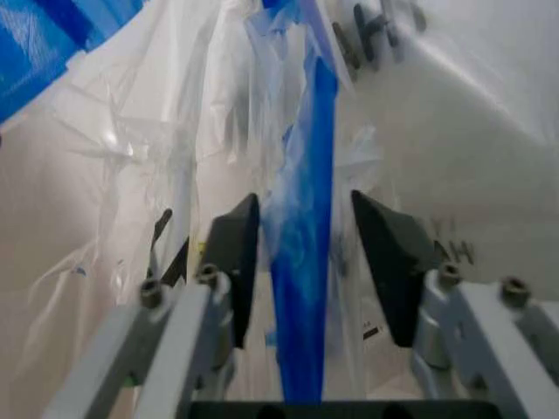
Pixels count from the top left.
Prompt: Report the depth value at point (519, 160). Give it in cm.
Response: 16.3 centimeters.

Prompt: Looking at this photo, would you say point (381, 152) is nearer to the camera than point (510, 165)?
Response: No.

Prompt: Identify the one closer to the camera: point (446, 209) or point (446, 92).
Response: Point (446, 92).

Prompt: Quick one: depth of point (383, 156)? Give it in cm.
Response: 21.7 centimeters.

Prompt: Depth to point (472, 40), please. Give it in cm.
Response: 16.2 centimeters.

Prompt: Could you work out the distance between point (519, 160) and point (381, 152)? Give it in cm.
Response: 8.2 centimeters.

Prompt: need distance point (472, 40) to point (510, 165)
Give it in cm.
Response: 5.9 centimeters.

